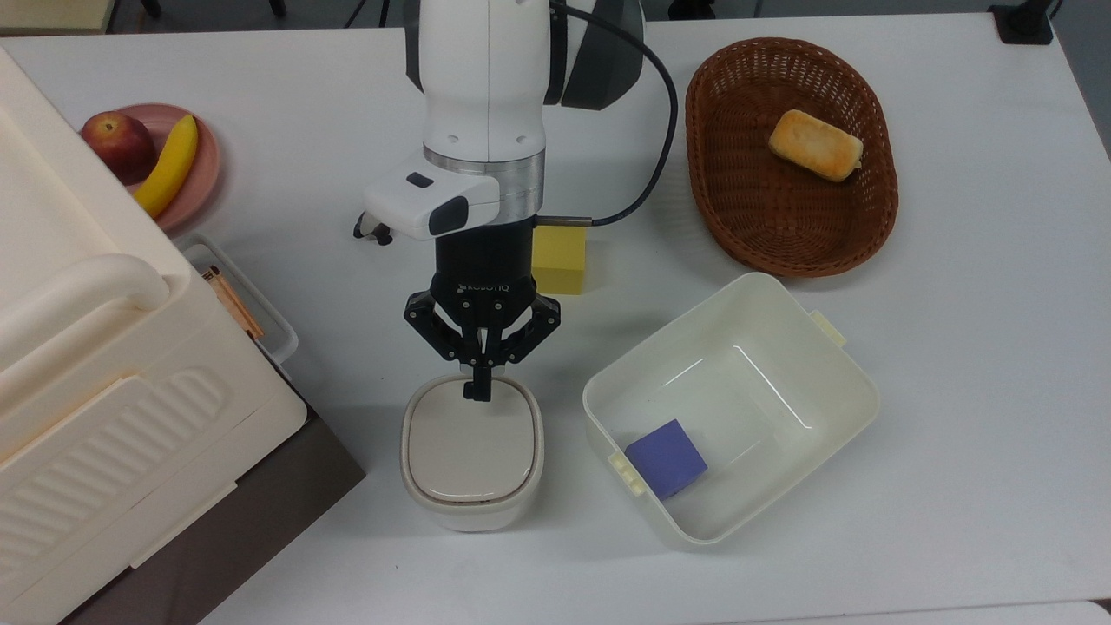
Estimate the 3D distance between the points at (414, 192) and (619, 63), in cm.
18.6
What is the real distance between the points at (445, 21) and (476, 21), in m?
0.020
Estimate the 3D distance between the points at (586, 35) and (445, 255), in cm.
19.1
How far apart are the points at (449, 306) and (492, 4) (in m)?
0.237
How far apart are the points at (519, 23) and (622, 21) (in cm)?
12.0
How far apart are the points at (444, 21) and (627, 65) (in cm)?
16.2
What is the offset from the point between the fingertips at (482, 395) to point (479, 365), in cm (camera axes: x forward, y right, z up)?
-2.5, 0.0, 2.8
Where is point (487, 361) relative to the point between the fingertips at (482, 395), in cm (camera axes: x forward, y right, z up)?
-3.4, 0.8, 3.2
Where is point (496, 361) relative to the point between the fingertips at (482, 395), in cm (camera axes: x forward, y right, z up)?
-3.4, 1.5, 3.2
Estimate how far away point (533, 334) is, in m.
0.626
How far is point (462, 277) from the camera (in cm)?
57.2
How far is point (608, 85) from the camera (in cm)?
58.7
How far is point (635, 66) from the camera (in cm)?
59.2
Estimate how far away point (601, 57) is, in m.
0.571
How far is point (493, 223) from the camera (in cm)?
55.5
